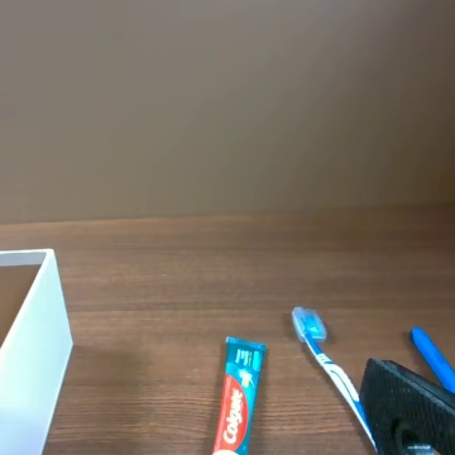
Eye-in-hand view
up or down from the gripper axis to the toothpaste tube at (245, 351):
down
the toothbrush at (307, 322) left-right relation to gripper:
right
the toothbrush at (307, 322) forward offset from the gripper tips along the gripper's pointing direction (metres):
0.235
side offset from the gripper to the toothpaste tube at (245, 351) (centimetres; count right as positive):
5.8
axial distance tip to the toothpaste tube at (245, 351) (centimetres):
20.1
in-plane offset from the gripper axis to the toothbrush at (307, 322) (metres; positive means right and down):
[0.120, 0.167]
